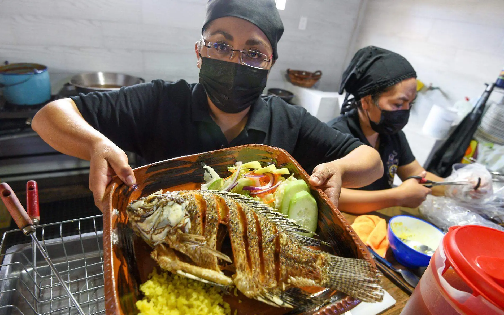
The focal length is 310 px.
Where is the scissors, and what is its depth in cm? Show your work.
Pixel: (434, 183)
Endpoints: (406, 178), (479, 183)
Span in the image = sqrt((479 - 406)**2 + (183 - 178)**2) = 73 px
Physical span ~ 21.8 cm
Distance from the camera = focal length * physical span / span in the image = 310 * 21.8 / 73 = 92.6 cm
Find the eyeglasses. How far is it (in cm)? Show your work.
Pixel: (230, 53)
Endpoints: (203, 45), (268, 62)
Span in the image = sqrt((268 - 203)**2 + (62 - 45)**2) = 67 px
Physical span ~ 14.3 cm
Distance from the camera = focal length * physical span / span in the image = 310 * 14.3 / 67 = 66.2 cm
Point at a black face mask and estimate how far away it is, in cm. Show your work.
Pixel: (231, 84)
Endpoints: (199, 74), (261, 93)
Span in the image = sqrt((261 - 199)**2 + (93 - 74)**2) = 65 px
Physical span ~ 13.9 cm
Distance from the camera = focal length * physical span / span in the image = 310 * 13.9 / 65 = 66.3 cm
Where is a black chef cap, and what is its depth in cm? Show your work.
Pixel: (375, 71)
Endpoints: (342, 81), (408, 62)
Span in the image = sqrt((408 - 342)**2 + (81 - 62)**2) = 69 px
Physical span ~ 20.9 cm
Distance from the camera = focal length * physical span / span in the image = 310 * 20.9 / 69 = 93.9 cm
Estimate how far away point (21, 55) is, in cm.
122.1
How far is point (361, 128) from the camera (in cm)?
98.8
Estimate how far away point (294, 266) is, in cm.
42.0
